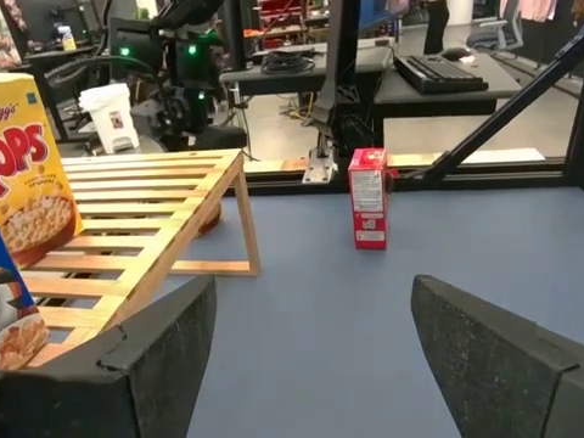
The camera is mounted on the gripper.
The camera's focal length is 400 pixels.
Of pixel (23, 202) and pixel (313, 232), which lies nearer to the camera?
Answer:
pixel (23, 202)
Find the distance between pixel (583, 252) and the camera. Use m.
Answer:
0.491 m
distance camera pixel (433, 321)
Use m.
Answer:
0.094 m
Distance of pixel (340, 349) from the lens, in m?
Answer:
0.395 m
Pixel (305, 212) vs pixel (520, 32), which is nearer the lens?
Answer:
pixel (305, 212)
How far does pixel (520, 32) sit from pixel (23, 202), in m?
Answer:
5.674 m
